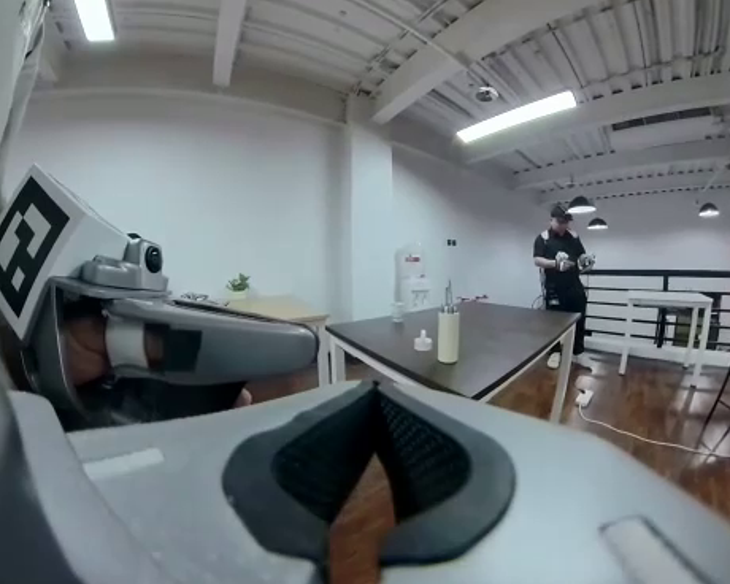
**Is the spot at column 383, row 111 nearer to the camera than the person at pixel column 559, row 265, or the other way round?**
The person at pixel column 559, row 265

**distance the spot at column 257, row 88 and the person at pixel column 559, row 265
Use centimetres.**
312.3 cm

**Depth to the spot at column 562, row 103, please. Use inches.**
46.5 in

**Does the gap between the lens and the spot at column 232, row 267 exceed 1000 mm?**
Yes

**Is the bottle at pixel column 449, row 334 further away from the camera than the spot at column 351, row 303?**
No

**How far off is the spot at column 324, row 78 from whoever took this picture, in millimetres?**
1847 mm

